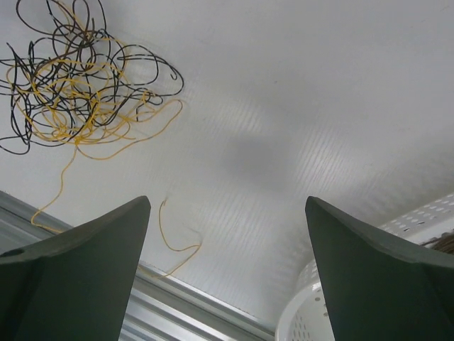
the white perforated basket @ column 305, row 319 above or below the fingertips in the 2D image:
below
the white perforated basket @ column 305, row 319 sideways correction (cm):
right 9
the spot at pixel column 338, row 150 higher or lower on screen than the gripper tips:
higher
